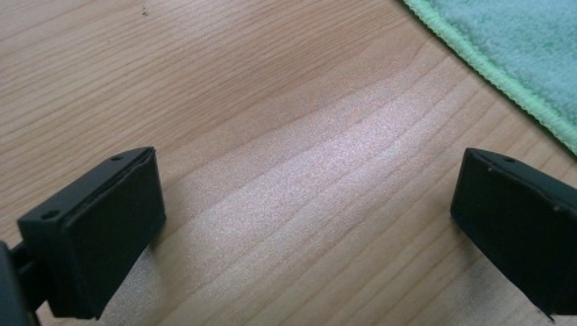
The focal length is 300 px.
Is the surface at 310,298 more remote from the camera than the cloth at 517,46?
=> no
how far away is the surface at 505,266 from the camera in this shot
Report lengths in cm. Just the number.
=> 7
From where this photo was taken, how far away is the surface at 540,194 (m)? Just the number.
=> 0.06
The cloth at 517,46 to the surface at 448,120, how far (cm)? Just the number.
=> 5
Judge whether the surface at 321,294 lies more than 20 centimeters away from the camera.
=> no
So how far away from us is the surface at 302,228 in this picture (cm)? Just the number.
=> 9
